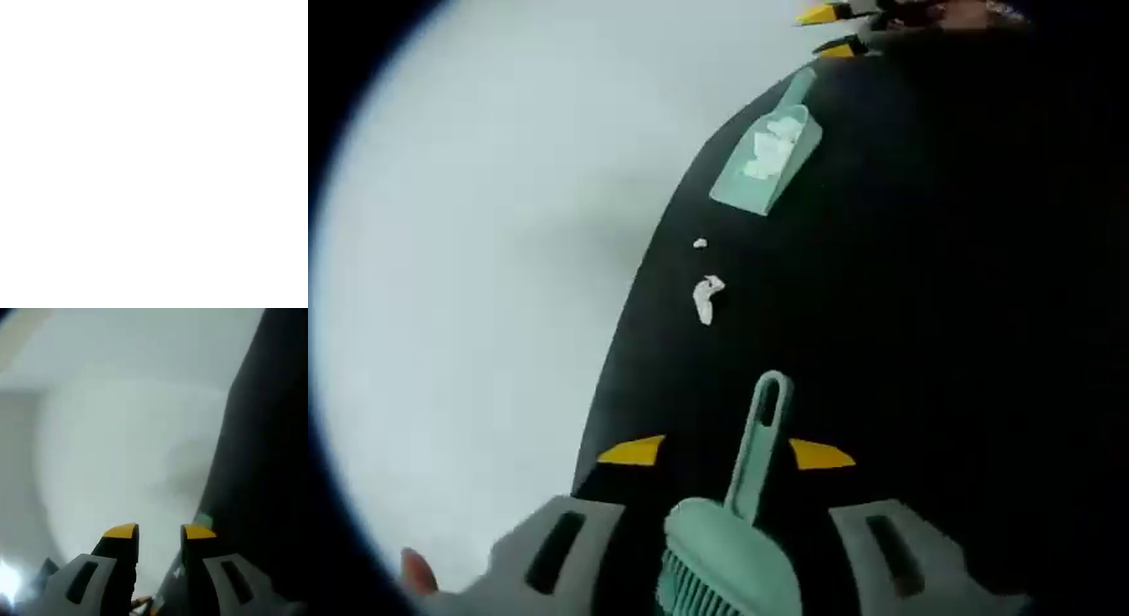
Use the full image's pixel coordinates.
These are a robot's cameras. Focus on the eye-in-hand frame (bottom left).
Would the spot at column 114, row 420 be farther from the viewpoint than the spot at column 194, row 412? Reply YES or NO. YES.
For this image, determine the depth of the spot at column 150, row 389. 22.2 inches.
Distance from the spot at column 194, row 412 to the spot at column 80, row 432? 26.6 inches.
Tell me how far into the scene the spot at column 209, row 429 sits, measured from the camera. 20.4 inches.
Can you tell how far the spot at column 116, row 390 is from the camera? 24.4 inches.
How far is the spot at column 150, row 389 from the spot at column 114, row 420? 9.4 inches.
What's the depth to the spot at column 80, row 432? 29.5 inches.
